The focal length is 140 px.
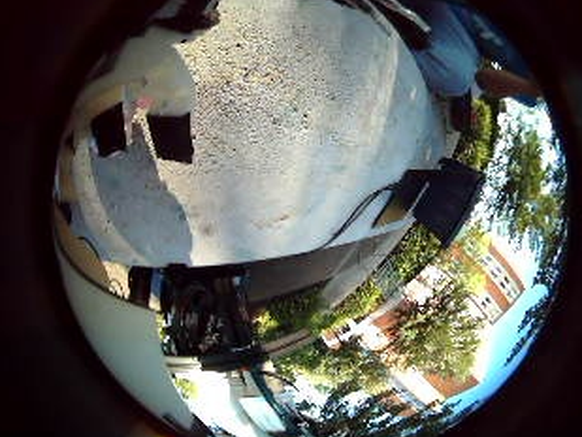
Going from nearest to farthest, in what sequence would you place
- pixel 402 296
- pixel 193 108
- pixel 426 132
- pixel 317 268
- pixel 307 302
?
pixel 193 108 → pixel 426 132 → pixel 317 268 → pixel 307 302 → pixel 402 296

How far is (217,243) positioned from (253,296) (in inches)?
63.04

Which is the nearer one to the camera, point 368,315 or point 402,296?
point 402,296

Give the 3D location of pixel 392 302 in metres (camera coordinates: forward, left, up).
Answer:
(3.855, -3.488, -3.125)

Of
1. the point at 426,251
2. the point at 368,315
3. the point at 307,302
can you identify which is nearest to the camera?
the point at 307,302

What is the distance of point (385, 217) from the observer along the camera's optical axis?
45.8 cm

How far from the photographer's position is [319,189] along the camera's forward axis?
0.249 m

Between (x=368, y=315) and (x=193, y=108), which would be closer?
(x=193, y=108)

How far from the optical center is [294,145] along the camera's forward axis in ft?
0.579

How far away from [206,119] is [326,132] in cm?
15.9

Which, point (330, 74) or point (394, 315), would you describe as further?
point (394, 315)

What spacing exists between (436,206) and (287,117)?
2.991 ft

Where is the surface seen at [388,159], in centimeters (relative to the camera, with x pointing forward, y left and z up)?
(27.5, -23.7, 14.1)

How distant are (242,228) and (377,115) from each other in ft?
1.047

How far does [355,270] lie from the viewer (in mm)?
2713

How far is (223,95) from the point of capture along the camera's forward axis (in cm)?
10.6

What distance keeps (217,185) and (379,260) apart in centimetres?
446.0

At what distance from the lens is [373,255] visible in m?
2.742

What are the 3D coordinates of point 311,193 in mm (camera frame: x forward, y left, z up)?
(247, -36, 44)

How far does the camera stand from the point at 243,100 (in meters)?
0.118

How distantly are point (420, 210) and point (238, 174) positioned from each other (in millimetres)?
969

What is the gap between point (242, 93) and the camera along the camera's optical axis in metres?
0.112

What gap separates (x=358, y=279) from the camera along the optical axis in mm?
3705
